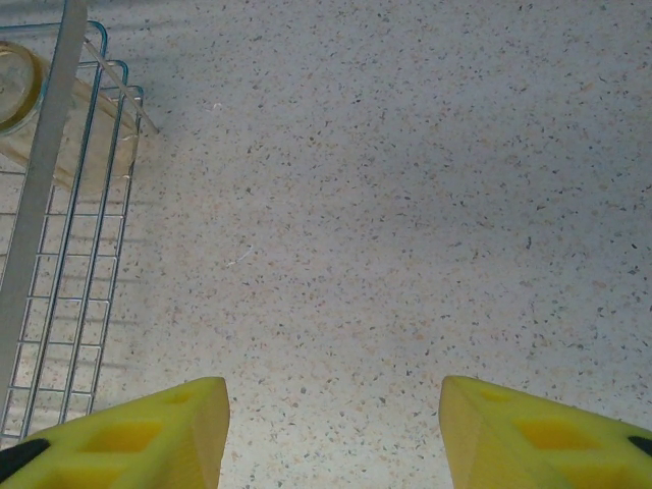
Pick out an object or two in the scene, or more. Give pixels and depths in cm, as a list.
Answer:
- table (408, 204): 26.5 cm

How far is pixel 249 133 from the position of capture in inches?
11.80

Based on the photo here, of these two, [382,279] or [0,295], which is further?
[382,279]

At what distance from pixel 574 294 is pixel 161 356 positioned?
270 mm

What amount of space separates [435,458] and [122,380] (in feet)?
0.703

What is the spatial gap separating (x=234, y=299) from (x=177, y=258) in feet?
0.180

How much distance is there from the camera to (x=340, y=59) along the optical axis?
0.298 m

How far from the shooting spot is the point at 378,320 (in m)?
0.253

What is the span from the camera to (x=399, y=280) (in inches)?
10.08

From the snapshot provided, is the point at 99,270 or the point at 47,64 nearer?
the point at 47,64

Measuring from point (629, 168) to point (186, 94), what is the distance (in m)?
0.317

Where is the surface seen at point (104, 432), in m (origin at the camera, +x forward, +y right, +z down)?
(0.069, -0.039, 0.032)

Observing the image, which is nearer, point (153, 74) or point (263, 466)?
point (263, 466)

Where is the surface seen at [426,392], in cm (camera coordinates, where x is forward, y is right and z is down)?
(23.9, 5.9, 8.7)

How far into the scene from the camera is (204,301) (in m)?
0.279

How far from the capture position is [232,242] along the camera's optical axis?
284 millimetres

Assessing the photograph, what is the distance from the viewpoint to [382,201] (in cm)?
26.9

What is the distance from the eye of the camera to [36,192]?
7.55 inches
